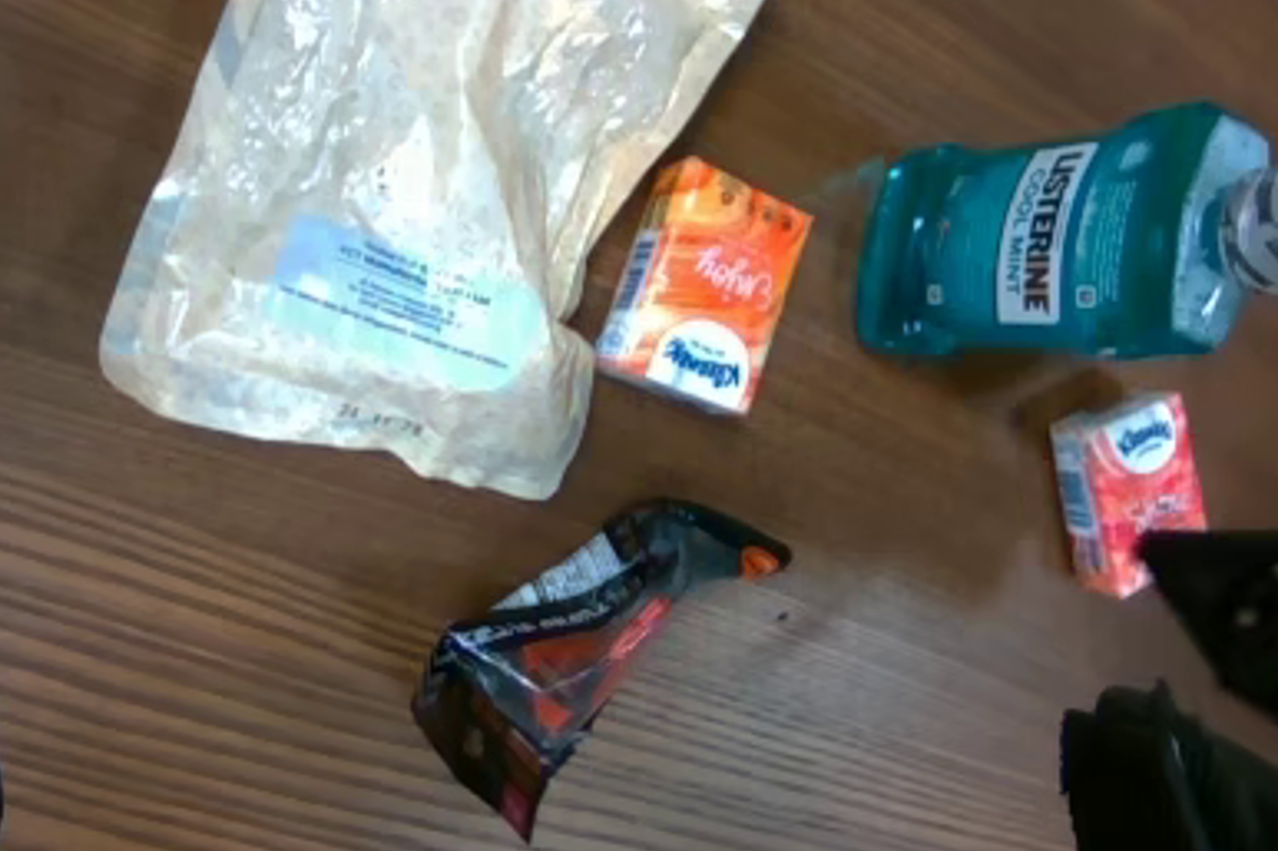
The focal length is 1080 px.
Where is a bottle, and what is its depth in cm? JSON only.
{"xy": [1087, 246], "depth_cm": 31.2}
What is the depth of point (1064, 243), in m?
0.32
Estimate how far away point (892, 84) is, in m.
0.41
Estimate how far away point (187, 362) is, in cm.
29.9
